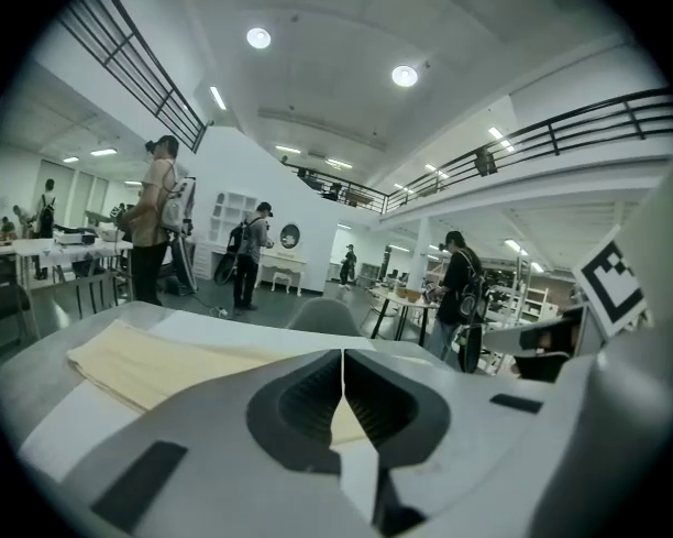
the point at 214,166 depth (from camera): 3.0 m.
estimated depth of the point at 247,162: 3.2 m.
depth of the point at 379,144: 5.9 m.
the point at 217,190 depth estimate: 3.1 m.
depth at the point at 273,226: 3.6 m.
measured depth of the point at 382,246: 6.6 m.
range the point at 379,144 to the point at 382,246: 4.4 m.
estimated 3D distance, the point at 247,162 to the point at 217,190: 1.0 m.
